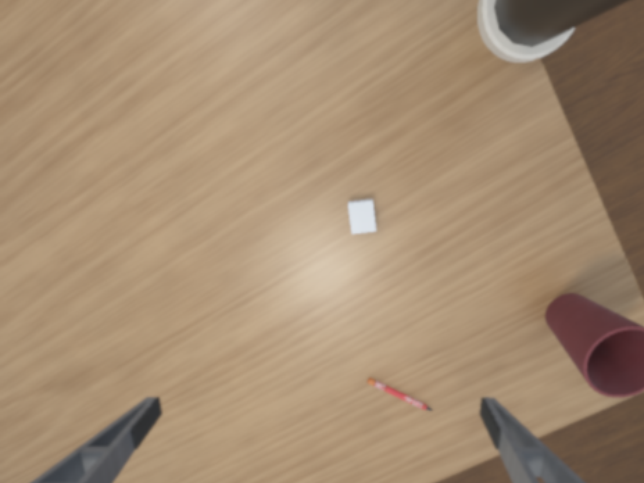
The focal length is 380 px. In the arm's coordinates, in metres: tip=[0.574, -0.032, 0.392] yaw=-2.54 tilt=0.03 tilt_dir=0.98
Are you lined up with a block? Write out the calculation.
Block: at (361, 215)
Spot straight below the gripper: (352, 218)
Gap right in the image: about 0.010 m
Gap up in the image: about 0.002 m
Image right, in the arm's axes = (cos(yaw), sin(yaw)) = (cos(-2.54), sin(-2.54)) = (-0.824, -0.566)
Image up, in the arm's axes = (-sin(yaw), cos(yaw)) = (0.566, -0.824)
Move = gap right * image right + gap up * image up = 0.010 * (-0.824, -0.566) + 0.002 * (0.566, -0.824) = (-0.007, -0.007) m
New position = tip + move = (0.574, -0.032) + (-0.007, -0.007) = (0.567, -0.039) m
Distance to move = sqrt((-0.007)^2 + (-0.007)^2) = 0.010 m
Lined up (within 0.02 m)? 0.010 < 0.02, so yes
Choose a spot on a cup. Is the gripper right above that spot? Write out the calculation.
Cup: at (612, 357)
Spot straight below the gripper: (352, 218)
Gap right in the image: about 0.273 m
Gap up in the image: about -0.138 m
Image right, in the arm's axes = (cos(yaw), sin(yaw)) = (cos(-2.54), sin(-2.54)) = (-0.824, -0.566)
Image up, in the arm's axes = (-sin(yaw), cos(yaw)) = (0.566, -0.824)
Move = gap right * image right + gap up * image up = 0.273 * (-0.824, -0.566) + (-0.138) * (0.566, -0.824) = (-0.303, -0.041) m
New position = tip + move = (0.574, -0.032) + (-0.303, -0.041) = (0.271, -0.073) m
Distance to move = sqrt((-0.303)^2 + (-0.041)^2) = 0.306 m
Lined up (within 0.02 m)? 0.306 >= 0.02, so no
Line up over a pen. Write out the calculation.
Pen: at (399, 394)
Spot straight below the gripper: (352, 218)
Gap right in the image: about 0.058 m
Gap up in the image: about -0.228 m
Image right, in the arm's axes = (cos(yaw), sin(yaw)) = (cos(-2.54), sin(-2.54)) = (-0.824, -0.566)
Image up, in the arm's axes = (-sin(yaw), cos(yaw)) = (0.566, -0.824)
Move = gap right * image right + gap up * image up = 0.058 * (-0.824, -0.566) + (-0.228) * (0.566, -0.824) = (-0.177, 0.155) m
New position = tip + move = (0.574, -0.032) + (-0.177, 0.155) = (0.397, 0.123) m
Distance to move = sqrt((-0.177)^2 + 0.155^2) = 0.235 m
Lined up to begin with (within 0.02 m)? 0.235 >= 0.02, so no
